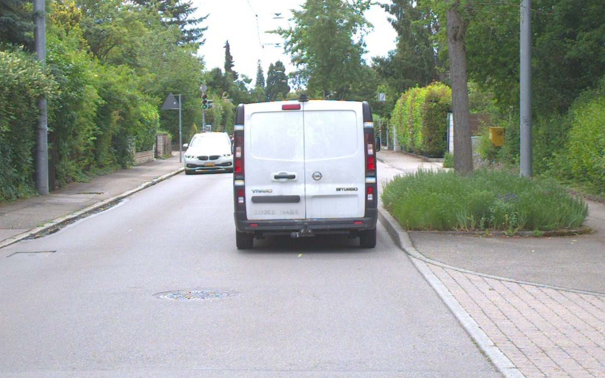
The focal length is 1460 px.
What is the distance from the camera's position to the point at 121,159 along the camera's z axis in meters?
49.0

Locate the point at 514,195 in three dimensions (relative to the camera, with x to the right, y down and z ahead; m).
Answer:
(3.06, 0.10, 21.08)

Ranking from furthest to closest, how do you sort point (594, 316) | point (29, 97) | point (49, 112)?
1. point (49, 112)
2. point (29, 97)
3. point (594, 316)

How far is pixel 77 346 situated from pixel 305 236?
722cm

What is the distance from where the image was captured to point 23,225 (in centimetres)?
2497

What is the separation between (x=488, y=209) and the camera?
19.9m

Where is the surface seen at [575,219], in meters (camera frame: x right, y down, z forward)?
(3.74, 0.42, 20.03)

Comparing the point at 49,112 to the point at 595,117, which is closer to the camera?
the point at 595,117

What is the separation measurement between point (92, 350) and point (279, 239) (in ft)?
24.3

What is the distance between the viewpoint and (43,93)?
102 feet

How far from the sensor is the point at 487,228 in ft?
64.9

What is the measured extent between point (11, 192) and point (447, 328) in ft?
67.2

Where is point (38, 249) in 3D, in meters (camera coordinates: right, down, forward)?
(-3.69, 0.84, 20.45)

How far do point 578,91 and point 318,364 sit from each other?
1123 inches

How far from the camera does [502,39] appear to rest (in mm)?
41023

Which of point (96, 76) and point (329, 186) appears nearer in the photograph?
point (329, 186)

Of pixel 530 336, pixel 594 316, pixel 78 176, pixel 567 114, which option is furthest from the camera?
pixel 78 176

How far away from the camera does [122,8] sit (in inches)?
2883

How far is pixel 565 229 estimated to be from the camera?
19766mm

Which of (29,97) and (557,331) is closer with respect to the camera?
(557,331)

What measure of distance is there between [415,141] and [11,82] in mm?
43484

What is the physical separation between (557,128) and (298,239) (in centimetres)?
2042

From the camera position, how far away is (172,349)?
10567 millimetres
